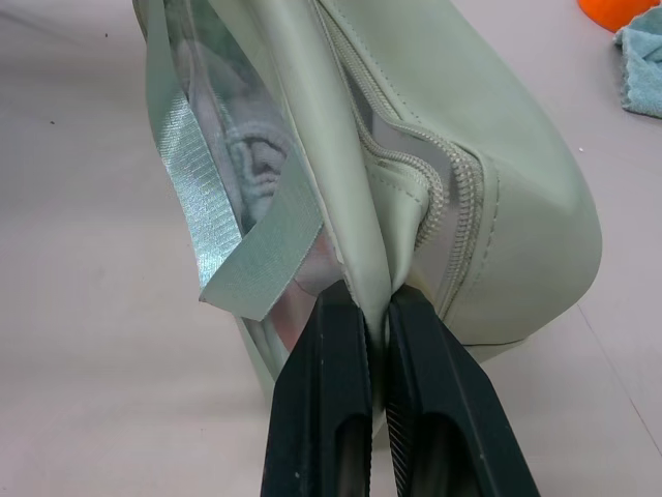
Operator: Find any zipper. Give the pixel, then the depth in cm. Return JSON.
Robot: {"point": [452, 197], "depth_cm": 8.4}
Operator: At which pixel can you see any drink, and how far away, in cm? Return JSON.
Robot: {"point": null, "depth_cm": null}
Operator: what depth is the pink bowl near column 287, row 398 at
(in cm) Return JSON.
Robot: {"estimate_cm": null}
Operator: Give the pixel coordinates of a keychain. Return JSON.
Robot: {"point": null}
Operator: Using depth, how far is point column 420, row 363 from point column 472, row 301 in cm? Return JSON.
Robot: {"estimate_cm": 4.1}
